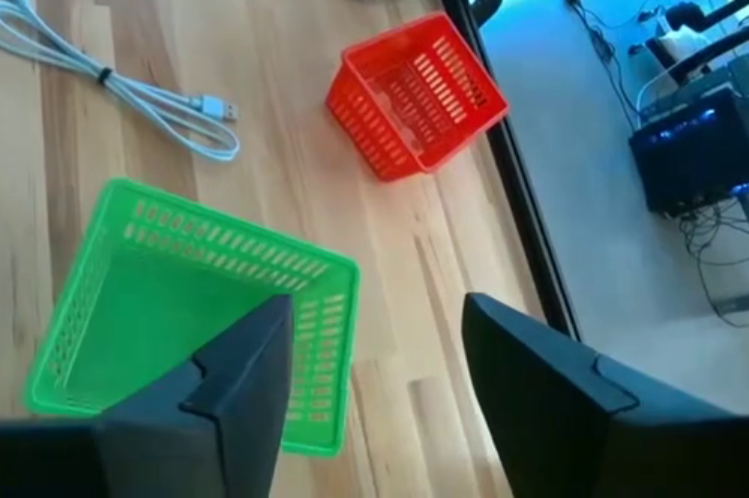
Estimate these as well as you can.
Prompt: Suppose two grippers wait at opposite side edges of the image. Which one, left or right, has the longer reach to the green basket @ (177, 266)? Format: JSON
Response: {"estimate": "right"}

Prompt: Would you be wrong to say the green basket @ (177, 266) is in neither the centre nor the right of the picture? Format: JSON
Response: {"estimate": "no"}

